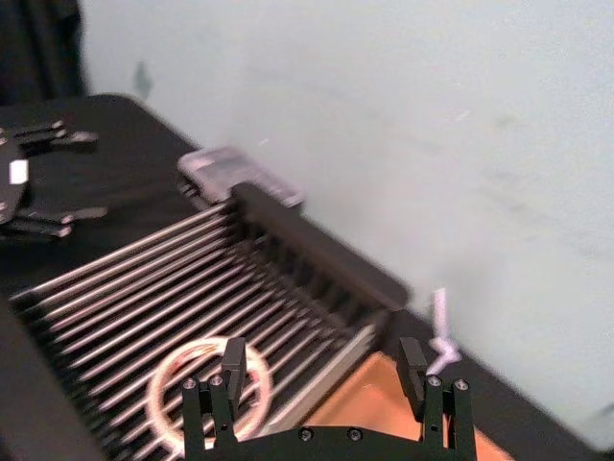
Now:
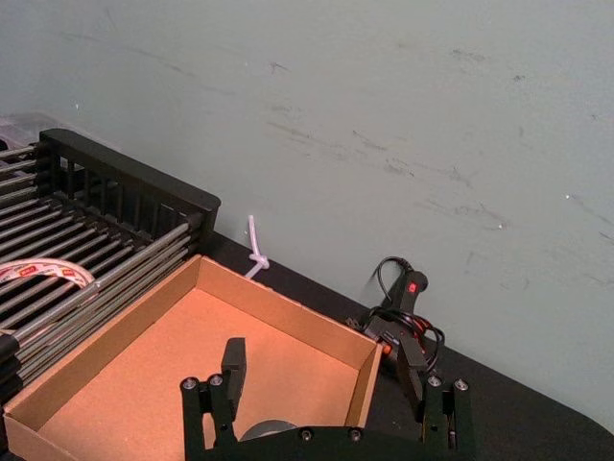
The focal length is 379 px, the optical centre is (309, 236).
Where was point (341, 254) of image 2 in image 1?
[561, 365]
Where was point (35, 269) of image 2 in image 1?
[215, 349]
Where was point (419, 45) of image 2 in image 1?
out of view
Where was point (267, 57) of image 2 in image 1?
[495, 109]
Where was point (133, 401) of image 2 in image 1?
out of view
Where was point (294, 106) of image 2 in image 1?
[525, 175]
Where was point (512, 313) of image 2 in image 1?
out of view
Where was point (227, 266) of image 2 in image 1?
hidden
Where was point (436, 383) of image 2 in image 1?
on the gripper
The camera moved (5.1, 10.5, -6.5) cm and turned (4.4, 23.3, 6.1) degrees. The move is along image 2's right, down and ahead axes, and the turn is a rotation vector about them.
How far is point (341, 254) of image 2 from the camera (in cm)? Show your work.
Same point in image 1: (561, 365)
Lens distortion: small
Without the rotation = (561, 365) rotated by (-4.4, -23.3, -6.1) degrees = (393, 358)
Shift in y = 358 - 254 = 104 px
Pixels from centre = 358 - 236 = 122 px
Depth = (focal length * move down - pixels from centre * move ahead) / shift = (379 * 10.5 - 122 * (-6.5)) / 104 = (3979.5 - (-793)) / 104 = 4772.5 / 104 = 45.9 cm
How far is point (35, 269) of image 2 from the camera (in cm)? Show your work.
Same point in image 1: (215, 349)
Lens distortion: small
Without the rotation = (215, 349) rotated by (-4.4, -23.3, -6.1) degrees = (34, 432)
Shift in y = 432 - 269 = 163 px
Pixels from centre = 432 - 236 = 196 px
Depth = (focal length * move down - pixels from centre * move ahead) / shift = (379 * 10.5 - 196 * (-6.5)) / 163 = (3979.5 - (-1274)) / 163 = 5253.5 / 163 = 32.2 cm
